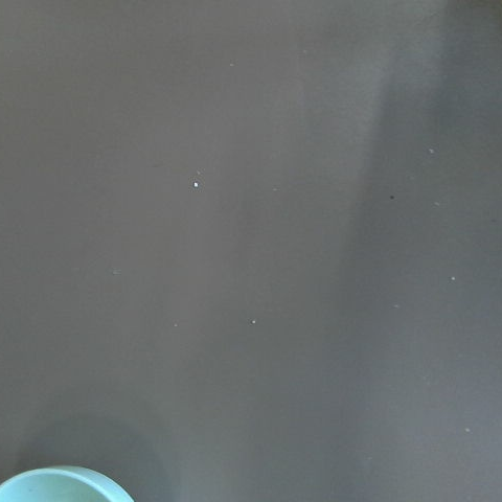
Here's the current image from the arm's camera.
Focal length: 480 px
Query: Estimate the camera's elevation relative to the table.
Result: 36.2 cm
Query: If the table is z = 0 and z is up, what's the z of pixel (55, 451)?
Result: 0.0 cm
